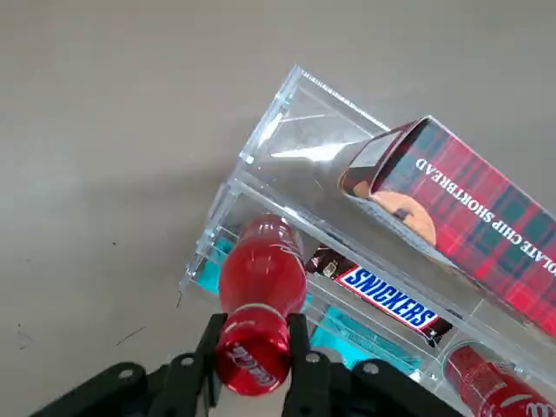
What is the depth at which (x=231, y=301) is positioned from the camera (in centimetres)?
16.0

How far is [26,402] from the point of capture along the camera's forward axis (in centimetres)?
40.7

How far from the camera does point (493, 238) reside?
0.137 m

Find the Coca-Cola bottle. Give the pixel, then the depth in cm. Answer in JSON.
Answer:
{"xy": [261, 278], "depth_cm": 16.4}

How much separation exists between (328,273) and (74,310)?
1.007ft

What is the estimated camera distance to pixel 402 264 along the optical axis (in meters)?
0.356

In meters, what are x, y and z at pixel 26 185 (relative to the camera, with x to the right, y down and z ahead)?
(-0.278, -0.027, 0.368)

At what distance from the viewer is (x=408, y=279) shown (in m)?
0.276

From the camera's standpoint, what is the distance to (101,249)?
1.241ft

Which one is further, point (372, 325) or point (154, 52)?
point (372, 325)

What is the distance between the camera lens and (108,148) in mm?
361

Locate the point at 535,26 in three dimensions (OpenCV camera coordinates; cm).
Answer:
(26.0, -18.6, 34.0)

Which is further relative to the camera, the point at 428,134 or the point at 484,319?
the point at 484,319

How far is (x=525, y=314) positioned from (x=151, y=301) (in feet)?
1.172

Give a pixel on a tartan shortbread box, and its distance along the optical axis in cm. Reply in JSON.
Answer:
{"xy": [460, 204], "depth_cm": 13.5}

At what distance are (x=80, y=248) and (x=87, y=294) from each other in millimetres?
56

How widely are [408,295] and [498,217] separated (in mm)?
160

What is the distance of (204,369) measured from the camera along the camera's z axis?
0.110m

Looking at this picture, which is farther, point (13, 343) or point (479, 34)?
point (13, 343)
